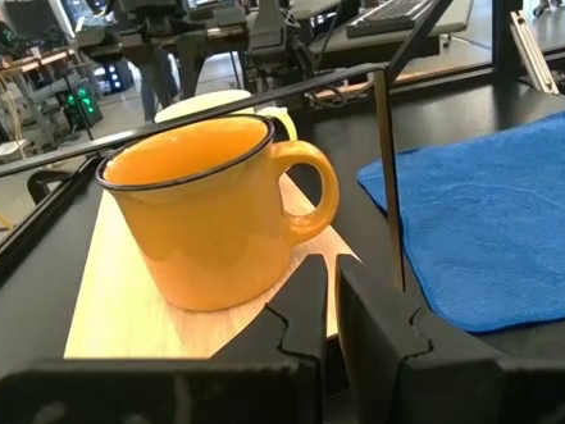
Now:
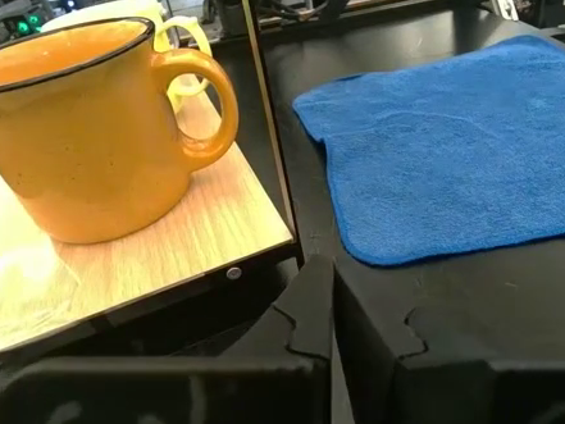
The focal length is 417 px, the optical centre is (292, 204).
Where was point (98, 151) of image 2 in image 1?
[230, 231]
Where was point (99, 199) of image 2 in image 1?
[224, 272]
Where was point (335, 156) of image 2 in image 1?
[409, 227]
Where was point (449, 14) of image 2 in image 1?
[489, 89]
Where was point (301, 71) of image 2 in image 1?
[358, 144]
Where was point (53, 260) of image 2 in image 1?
[177, 327]
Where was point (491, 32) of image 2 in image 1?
[534, 106]
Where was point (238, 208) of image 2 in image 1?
hidden
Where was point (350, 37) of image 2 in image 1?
[396, 112]
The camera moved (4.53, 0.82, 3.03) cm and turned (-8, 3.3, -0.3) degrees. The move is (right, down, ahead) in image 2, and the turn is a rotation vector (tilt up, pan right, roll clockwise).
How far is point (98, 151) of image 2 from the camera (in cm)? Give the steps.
Same point in image 1: (230, 231)
Lens distortion: small
With the camera's turn undone = (230, 231) rotated by (8, -3.3, 0.3) degrees = (205, 172)
Disparity in x = 205 − 98 = 107 px
Pixels from centre = 205 − 292 = -87 px
Depth = (focal length × move right − pixels from centre × move ahead) / disparity = (417 × 4.53 − (-87) × 3.03) / 107 = (1889.01 − (-263.61)) / 107 = 2152.62 / 107 = 20.1 cm
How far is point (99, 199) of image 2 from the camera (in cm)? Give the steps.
Same point in image 1: (224, 272)
Lens distortion: small
With the camera's turn undone = (224, 272) rotated by (8, -3.3, 0.3) degrees = (200, 213)
Disparity in x = 200 − 99 = 101 px
Pixels from centre = 200 − 292 = -92 px
Depth = (focal length × move right − pixels from centre × move ahead) / disparity = (417 × 4.53 − (-92) × 3.03) / 101 = (1889.01 − (-278.76)) / 101 = 2167.77 / 101 = 21.5 cm
